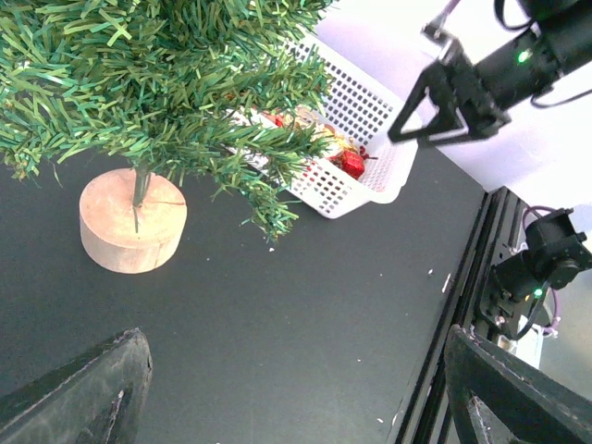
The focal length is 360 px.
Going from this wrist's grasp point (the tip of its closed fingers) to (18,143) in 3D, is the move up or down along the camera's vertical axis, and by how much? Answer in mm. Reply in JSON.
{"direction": "up", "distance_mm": 68}

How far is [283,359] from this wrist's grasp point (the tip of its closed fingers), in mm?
295

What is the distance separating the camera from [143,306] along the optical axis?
1.123ft

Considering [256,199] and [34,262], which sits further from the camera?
[34,262]

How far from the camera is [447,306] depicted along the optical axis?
20.40 inches

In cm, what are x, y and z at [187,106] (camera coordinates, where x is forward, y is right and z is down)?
(23.3, -7.1, -7.6)

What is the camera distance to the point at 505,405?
65mm

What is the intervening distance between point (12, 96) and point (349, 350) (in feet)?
1.213

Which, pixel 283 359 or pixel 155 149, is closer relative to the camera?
pixel 155 149

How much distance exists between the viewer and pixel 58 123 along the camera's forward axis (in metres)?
0.180

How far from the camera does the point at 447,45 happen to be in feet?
1.162

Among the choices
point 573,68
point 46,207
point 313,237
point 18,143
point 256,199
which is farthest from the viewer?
point 313,237

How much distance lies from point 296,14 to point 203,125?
11.5cm

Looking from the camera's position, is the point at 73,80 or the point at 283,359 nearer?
the point at 73,80

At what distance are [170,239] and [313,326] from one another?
0.182m

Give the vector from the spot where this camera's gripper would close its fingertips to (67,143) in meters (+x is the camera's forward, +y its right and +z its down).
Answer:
(0.088, -0.119, -0.074)

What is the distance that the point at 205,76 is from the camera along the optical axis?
0.233 m

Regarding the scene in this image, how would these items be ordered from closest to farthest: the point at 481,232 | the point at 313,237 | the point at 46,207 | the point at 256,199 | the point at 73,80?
the point at 73,80 → the point at 256,199 → the point at 46,207 → the point at 313,237 → the point at 481,232

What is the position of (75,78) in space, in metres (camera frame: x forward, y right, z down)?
(0.181, -0.112, -0.074)

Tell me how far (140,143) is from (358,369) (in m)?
0.321

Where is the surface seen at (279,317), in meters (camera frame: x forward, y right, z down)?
(0.396, -0.019, 0.102)

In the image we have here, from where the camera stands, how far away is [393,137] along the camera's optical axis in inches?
15.42

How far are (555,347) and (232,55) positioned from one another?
0.639m

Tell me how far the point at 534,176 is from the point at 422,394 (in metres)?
0.589

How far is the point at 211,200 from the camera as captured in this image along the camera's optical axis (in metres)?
0.447

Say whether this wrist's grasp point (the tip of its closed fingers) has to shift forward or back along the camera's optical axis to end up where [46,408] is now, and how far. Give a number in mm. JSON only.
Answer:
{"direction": "back", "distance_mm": 39}

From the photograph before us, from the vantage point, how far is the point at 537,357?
53.4 centimetres
